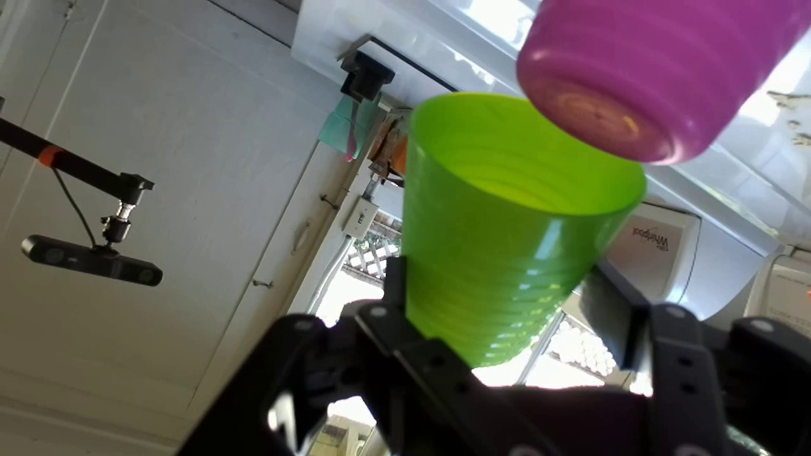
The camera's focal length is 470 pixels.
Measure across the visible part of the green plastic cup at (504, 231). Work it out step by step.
Physical size ≈ 6.4 cm
Edge pixels: (406, 164), (579, 282)
Size in pixels = √((579 − 406)² + (282 − 164)²) = 209 px
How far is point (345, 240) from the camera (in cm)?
136.3
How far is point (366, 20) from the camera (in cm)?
48.5
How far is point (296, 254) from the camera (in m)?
1.397
